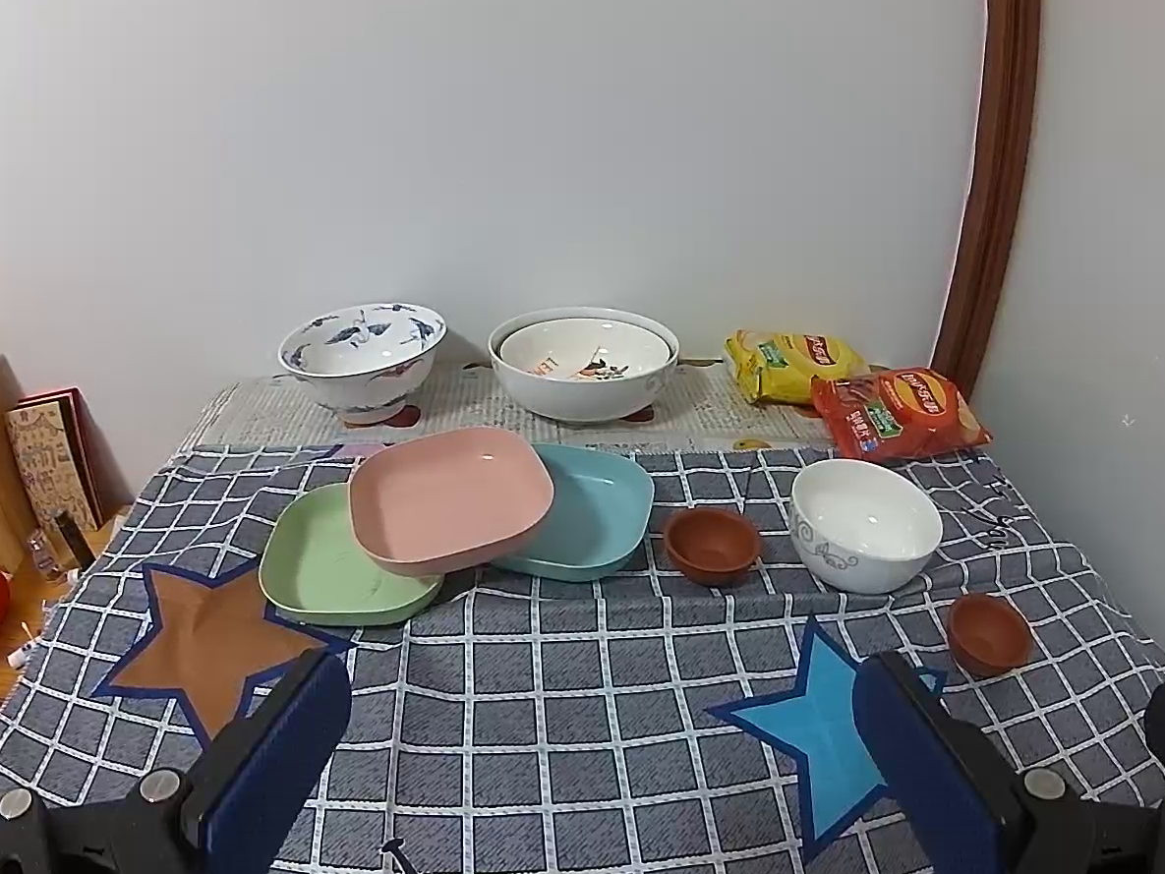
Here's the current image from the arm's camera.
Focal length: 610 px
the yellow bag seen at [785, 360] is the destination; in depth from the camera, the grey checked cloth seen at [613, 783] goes farther
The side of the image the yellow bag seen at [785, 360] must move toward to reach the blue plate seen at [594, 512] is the left.
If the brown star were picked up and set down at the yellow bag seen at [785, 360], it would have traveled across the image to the right.
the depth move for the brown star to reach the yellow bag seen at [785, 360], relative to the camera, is farther
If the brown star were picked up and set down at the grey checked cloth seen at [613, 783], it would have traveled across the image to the right.
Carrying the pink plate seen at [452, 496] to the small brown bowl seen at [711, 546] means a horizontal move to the right in the frame.
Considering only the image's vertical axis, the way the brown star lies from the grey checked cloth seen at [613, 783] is up.
